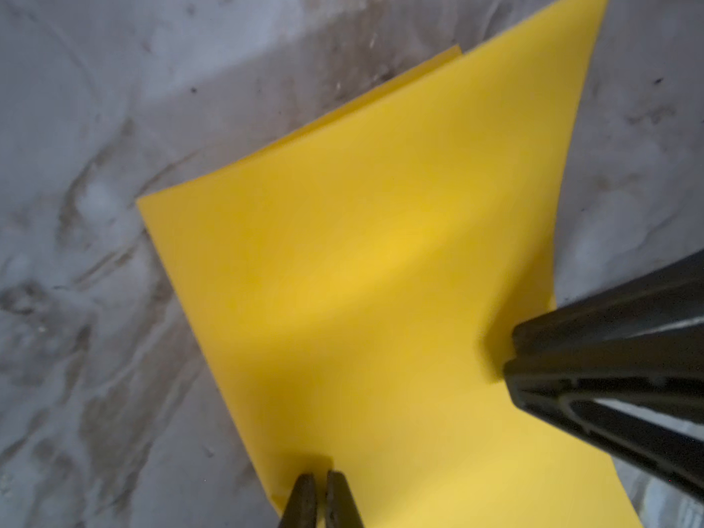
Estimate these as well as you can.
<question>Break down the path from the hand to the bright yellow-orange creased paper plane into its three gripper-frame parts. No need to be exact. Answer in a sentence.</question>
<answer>The move is 1 centimetre to the right, 6 centimetres up and 2 centimetres forward.</answer>
